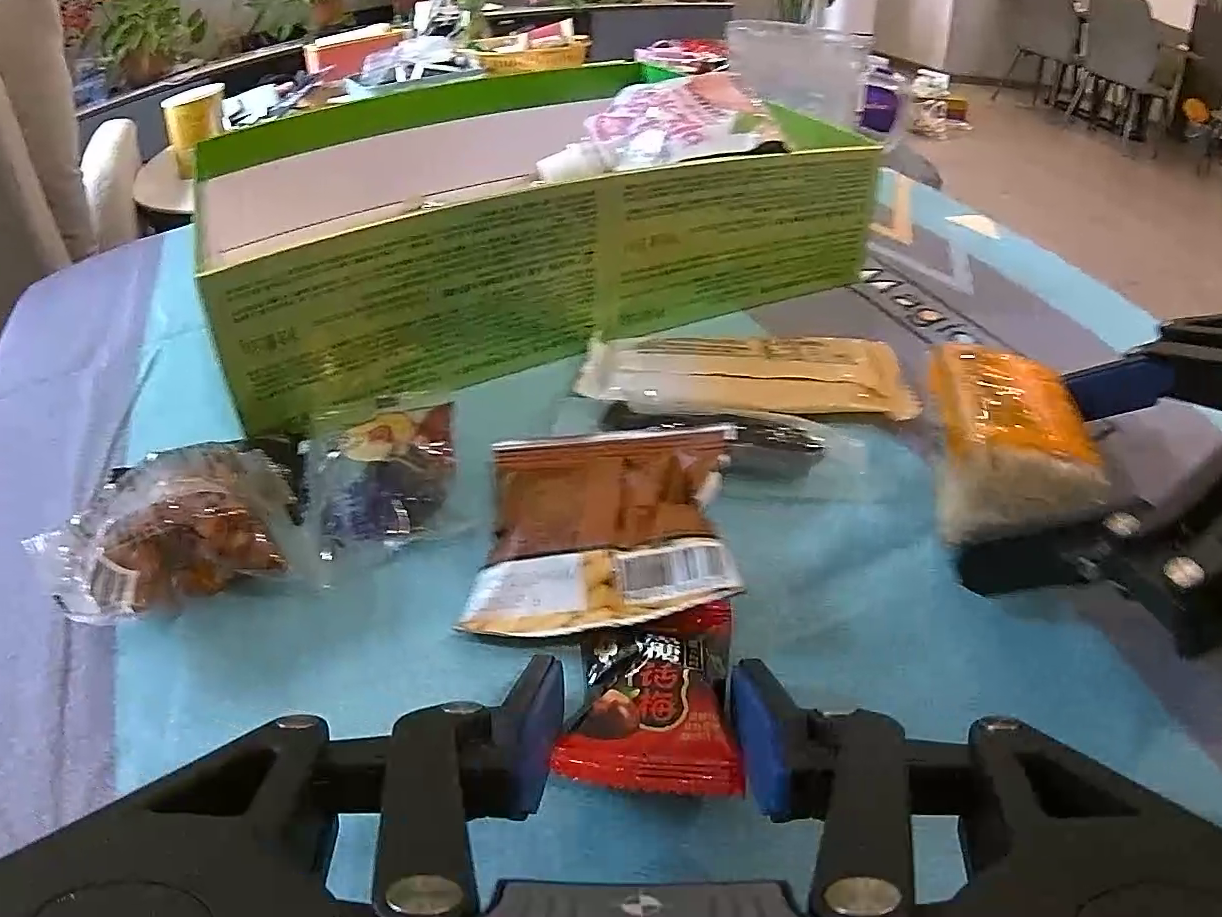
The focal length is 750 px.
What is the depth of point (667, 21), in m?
2.384
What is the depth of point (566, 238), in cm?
24.5
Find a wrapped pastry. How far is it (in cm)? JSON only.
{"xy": [172, 533], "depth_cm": 16.1}
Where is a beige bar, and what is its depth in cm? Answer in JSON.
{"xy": [752, 373], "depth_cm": 25.3}
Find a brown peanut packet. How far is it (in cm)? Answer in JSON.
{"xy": [612, 523], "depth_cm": 18.8}
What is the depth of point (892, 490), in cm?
22.4
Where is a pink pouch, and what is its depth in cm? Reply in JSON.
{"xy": [682, 123], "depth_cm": 26.4}
